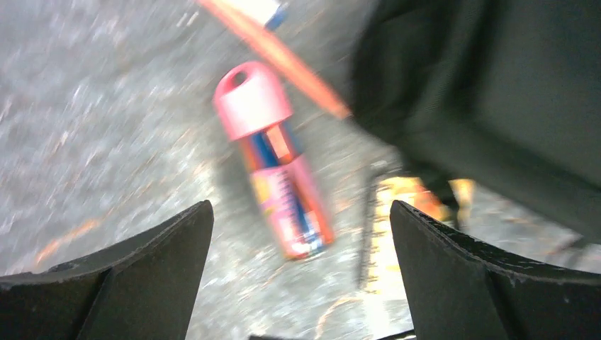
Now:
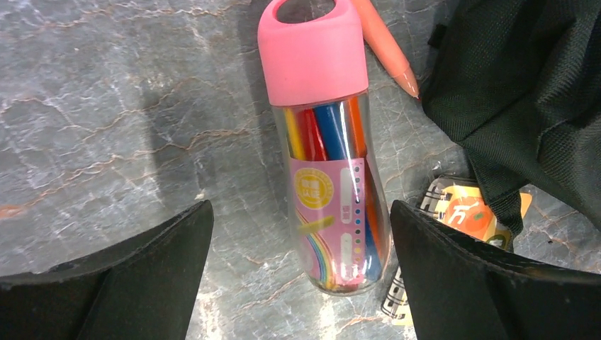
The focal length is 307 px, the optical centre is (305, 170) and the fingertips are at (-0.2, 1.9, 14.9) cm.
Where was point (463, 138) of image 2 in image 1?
[393, 140]
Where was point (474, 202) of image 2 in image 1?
[419, 190]
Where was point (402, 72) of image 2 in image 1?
[331, 102]
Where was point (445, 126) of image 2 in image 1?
[377, 133]
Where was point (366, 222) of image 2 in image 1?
[298, 207]
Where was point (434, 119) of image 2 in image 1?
[368, 130]
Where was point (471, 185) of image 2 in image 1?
[409, 176]
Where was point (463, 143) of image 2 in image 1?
[393, 144]
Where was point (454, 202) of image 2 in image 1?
[400, 191]
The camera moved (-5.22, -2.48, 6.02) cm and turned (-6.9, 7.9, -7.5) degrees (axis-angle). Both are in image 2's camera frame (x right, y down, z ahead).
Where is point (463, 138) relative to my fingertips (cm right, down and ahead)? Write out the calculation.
In image 1: (393, 140)
Lens distortion: small
Corrected for the turn = (393, 140) rotated by (6.9, -7.9, 7.5) degrees = (355, 113)
Parallax in x = 355 - 463 = -108 px
Pixels from centre = 355 - 305 = 50 px
Depth = (focal length × move right - pixels from centre × move ahead) / parallax = (307 × (-5.22) - 50 × 6.02) / (-108) = (-1602.54 - 301) / (-108) = -1903.54 / (-108) = 17.6 cm
Right of the camera = (x - centre x) × depth / focal length = (463 - 305) × 17.6 / 307 = 9.1 cm
Down from the camera = (y - centre y) × depth / focal length = (138 - 170) × 17.6 / 307 = -1.8 cm
Offset = (right, down, depth) - fingertips = (9.1, -1.8, 17.6) - (-0.2, 1.9, 14.9) = (9.3, -3.7, 2.7) cm
Would closing now pinch that exact spot? no
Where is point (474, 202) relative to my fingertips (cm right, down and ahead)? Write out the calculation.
In image 1: (419, 190)
Lens distortion: small
Corrected for the turn = (419, 190) rotated by (6.9, -7.9, 7.5) degrees = (372, 164)
Parallax in x = 372 - 474 = -102 px
Pixels from centre = 372 - 305 = 67 px
Depth = (focal length × move right - pixels from centre × move ahead) / parallax = (307 × (-5.22) - 67 × 6.02) / (-102) = (-1602.54 - 403.34) / (-102) = -2005.88 / (-102) = 19.7 cm
Right of the camera = (x - centre x) × depth / focal length = (474 - 305) × 19.7 / 307 = 10.8 cm
Down from the camera = (y - centre y) × depth / focal length = (202 - 170) × 19.7 / 307 = 2.1 cm
Offset = (right, down, depth) - fingertips = (10.8, 2.1, 19.7) - (-0.2, 1.9, 14.9) = (11.0, 0.2, 4.8) cm
Would closing now pinch that exact spot? no
